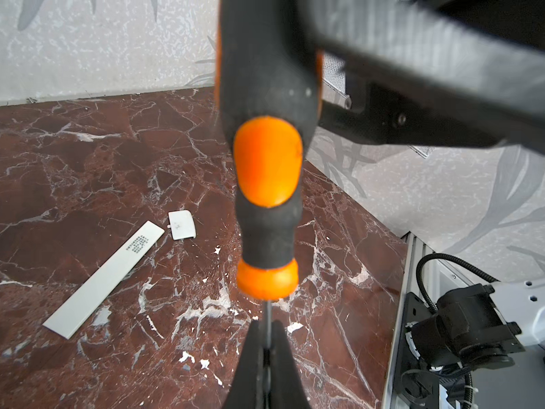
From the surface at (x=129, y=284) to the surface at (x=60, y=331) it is 7.1 cm.
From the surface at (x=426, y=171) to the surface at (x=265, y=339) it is 63.8 cm.
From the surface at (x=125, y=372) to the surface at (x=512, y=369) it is 70.0 cm.
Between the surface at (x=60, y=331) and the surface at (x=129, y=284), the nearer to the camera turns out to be the surface at (x=60, y=331).
